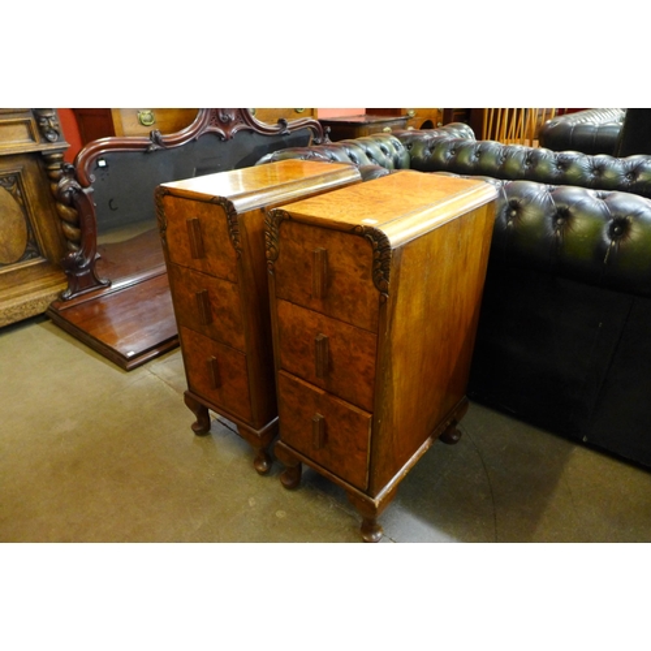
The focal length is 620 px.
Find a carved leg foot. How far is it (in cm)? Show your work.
Pixel: (371, 513)
Edge pixels: (370, 542), (371, 498)
Apparent span = √((371 - 370)² + (542 - 498)²) = 44 px
Real span ≈ 10.8 cm
Distance from the camera = focal length × real span / apparent span = 620 × 10.8 / 44 = 152.2 cm
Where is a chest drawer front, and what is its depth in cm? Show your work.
Pixel: (324, 429)
Edge pixels: (279, 383), (367, 471)
Apparent span = √((367 - 279)² + (471 - 383)²) = 124 px
Real span ≈ 30.3 cm
Distance from the camera = focal length × real span / apparent span = 620 × 30.3 / 124 = 151.5 cm
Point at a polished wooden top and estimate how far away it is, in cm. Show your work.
Pixel: (396, 205)
Edge pixels: (279, 207), (495, 194)
Apparent span = √((495 - 279)² + (207 - 194)²) = 216 px
Real span ≈ 47.0 cm
Distance from the camera = focal length × real span / apparent span = 620 × 47.0 / 216 = 134.9 cm
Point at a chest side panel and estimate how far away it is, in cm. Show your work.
Pixel: (429, 333)
Edge pixels: (382, 484), (465, 214)
Apparent span = √((465 - 382)² + (484 - 214)²) = 282 px
Real span ≈ 66.5 cm
Distance from the camera = focal length × real span / apparent span = 620 × 66.5 / 282 = 146.2 cm
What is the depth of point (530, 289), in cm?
171.4
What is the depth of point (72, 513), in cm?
165.1
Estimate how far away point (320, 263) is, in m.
1.293
